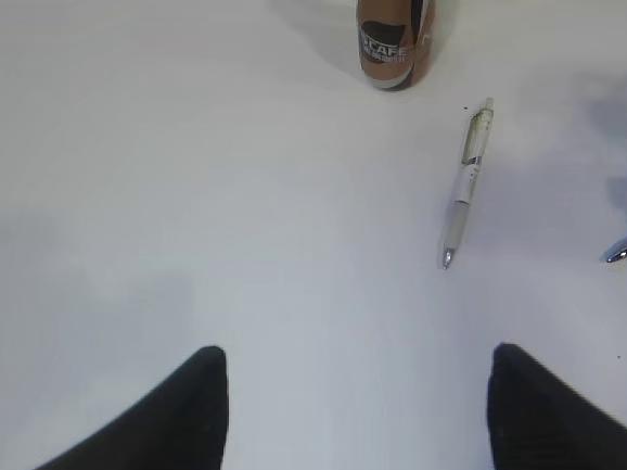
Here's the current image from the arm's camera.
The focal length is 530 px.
side offset from the fingertips to the white pen located at 463,185 = 8.6 cm to the right
fingertips to the white pen located at 463,185 along approach axis = 30.5 cm
horizontal and vertical fingertip correction for the bottle located at 393,37 = 2.8 cm to the right and 7.2 cm up
